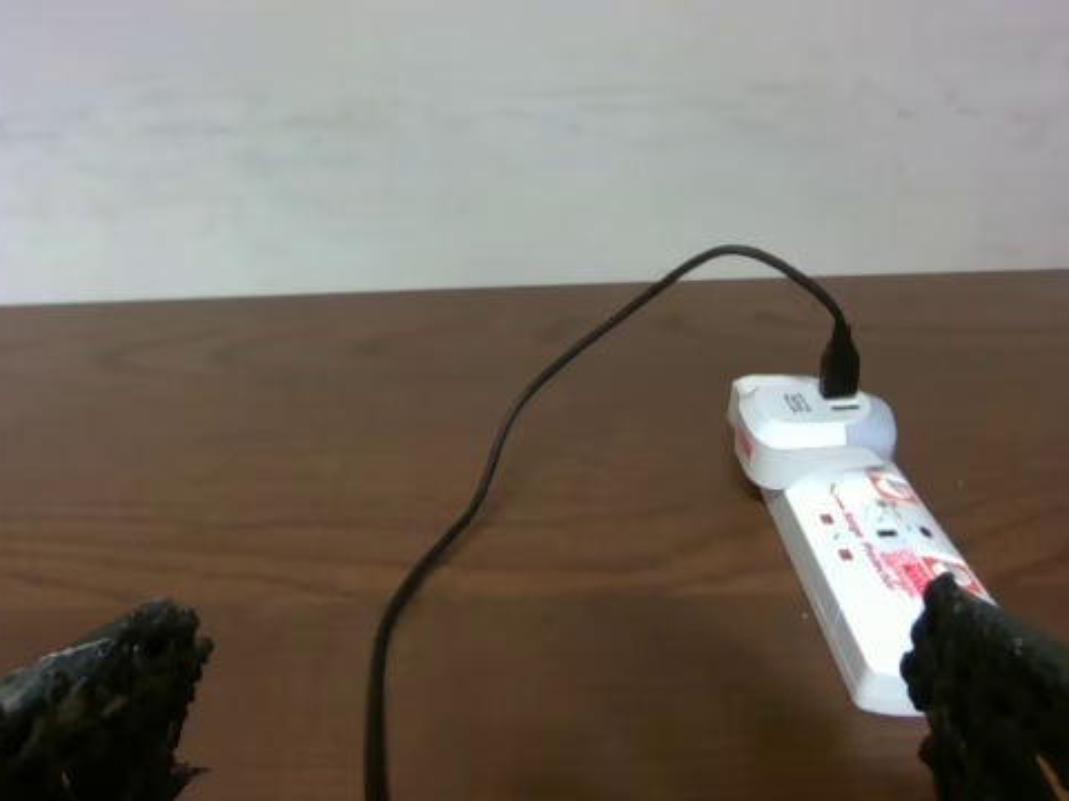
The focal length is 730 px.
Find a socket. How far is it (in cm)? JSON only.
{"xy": [865, 546], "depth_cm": 30.1}
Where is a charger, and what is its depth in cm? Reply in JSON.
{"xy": [495, 446], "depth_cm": 40.3}
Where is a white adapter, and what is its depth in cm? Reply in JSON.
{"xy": [807, 419], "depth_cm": 32.9}
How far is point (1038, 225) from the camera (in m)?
0.590
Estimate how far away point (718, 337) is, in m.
0.521
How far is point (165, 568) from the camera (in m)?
0.344
